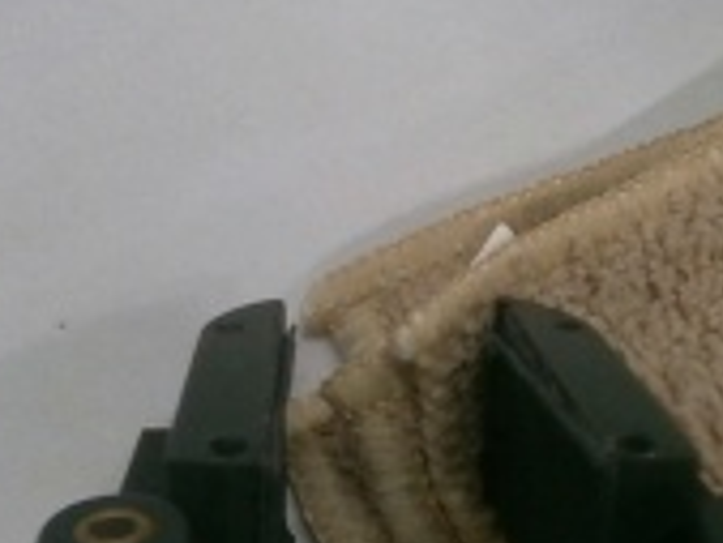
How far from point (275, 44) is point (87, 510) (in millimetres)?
85

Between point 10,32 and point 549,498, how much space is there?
0.094 metres

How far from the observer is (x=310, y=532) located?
0.091 meters

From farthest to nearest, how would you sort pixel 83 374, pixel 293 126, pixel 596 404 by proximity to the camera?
pixel 293 126 > pixel 83 374 > pixel 596 404

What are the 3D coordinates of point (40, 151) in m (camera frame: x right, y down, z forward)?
(-0.042, -0.015, 0.119)

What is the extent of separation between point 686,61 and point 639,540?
4.10 inches

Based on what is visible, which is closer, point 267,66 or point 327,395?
point 327,395

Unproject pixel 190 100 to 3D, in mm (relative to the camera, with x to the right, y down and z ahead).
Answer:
(-24, -23, 128)

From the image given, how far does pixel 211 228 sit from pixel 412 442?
0.043m

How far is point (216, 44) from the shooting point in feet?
0.436

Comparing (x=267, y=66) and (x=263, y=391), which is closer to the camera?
(x=263, y=391)

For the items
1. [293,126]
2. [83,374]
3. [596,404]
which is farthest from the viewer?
[293,126]

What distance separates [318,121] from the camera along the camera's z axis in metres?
0.132

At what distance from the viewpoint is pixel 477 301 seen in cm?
10.0

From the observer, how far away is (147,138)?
0.406ft

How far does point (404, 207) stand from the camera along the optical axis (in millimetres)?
130

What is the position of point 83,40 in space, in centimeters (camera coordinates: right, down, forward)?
(-3.9, -3.2, 12.8)

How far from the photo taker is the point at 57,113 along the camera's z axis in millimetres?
122

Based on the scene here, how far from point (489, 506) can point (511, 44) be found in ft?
0.263

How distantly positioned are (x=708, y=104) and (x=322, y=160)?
0.214 feet

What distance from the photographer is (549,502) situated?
81 millimetres

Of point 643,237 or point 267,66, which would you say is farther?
point 267,66

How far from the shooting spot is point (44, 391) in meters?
0.106
